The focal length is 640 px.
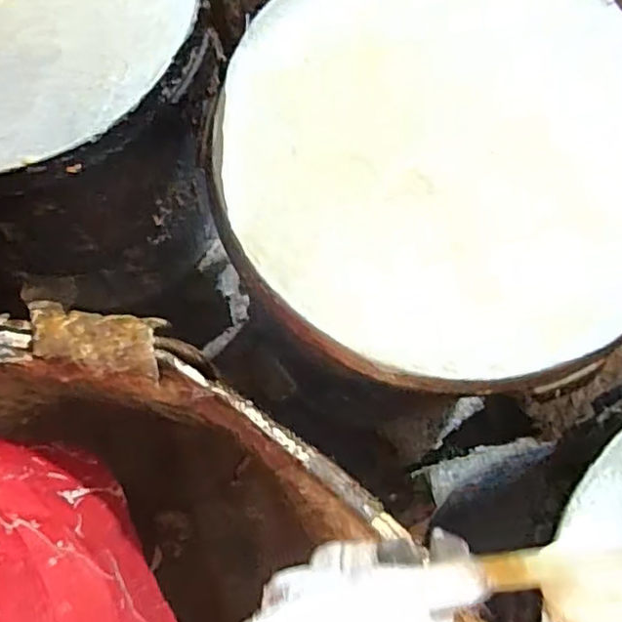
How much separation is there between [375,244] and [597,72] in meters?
0.240

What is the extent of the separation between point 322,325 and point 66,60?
0.313 m

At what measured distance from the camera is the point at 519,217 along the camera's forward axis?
504 millimetres

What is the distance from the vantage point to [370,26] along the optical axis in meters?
0.535

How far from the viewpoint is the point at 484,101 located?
1.719ft

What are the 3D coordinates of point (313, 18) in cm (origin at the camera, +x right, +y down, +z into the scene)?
(0.2, -24.7, 53.9)

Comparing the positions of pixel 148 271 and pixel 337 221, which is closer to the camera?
pixel 337 221

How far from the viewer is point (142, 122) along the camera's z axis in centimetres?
55.5

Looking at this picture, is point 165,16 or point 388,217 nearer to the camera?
point 388,217

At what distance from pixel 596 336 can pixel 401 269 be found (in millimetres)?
149

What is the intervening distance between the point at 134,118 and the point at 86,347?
19.9 centimetres

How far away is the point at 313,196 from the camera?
49.7 centimetres

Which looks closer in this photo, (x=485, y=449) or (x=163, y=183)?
(x=163, y=183)

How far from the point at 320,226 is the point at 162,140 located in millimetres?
225

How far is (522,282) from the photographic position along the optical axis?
0.492 meters

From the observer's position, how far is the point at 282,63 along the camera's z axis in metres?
0.527

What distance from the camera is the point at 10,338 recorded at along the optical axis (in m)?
0.559

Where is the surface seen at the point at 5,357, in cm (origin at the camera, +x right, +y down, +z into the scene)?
(-26.5, 4.0, 55.1)

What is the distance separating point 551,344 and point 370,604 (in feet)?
0.755

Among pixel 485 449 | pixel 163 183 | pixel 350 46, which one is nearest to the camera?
pixel 350 46

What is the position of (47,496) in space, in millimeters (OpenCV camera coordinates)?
(-257, 181, 624)

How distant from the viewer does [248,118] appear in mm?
511

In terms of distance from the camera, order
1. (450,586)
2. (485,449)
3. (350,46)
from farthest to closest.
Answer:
(485,449), (350,46), (450,586)
